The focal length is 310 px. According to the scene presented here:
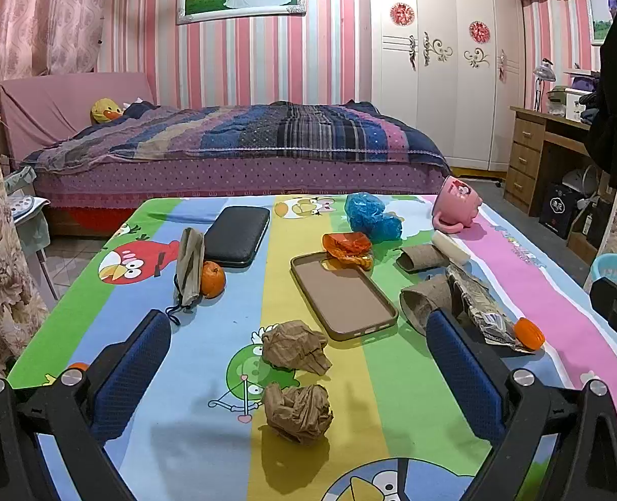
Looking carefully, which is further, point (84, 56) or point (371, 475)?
point (84, 56)

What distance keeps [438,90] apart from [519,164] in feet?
3.069

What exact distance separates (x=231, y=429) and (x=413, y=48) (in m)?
2.753

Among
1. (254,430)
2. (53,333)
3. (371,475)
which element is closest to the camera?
(371,475)

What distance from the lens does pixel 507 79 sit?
7.032ft

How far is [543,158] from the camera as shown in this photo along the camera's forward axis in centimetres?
162.2

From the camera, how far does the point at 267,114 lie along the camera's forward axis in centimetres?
174.4

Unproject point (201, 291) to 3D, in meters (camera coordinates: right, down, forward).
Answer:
(-0.119, 0.047, 0.335)

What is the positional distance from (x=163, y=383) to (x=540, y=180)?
2.349 metres

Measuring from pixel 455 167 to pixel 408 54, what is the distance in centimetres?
109.0

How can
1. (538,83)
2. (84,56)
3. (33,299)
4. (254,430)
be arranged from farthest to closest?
(538,83) > (84,56) > (33,299) > (254,430)

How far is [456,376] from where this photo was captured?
8.3 centimetres

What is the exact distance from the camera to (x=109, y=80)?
200.5 centimetres

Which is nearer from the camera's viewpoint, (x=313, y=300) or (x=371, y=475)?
(x=371, y=475)

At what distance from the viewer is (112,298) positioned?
1.048 ft

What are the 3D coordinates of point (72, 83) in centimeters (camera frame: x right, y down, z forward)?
(-171.5, -117.4, 154.2)

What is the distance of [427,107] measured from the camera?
2323 millimetres

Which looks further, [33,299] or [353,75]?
[353,75]

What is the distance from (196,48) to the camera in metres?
2.551

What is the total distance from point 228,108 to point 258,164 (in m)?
1.613

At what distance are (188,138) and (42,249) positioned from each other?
2.507 ft

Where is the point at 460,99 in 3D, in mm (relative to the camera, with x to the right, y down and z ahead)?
(1342, -1279, 2272)

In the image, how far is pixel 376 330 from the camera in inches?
11.49
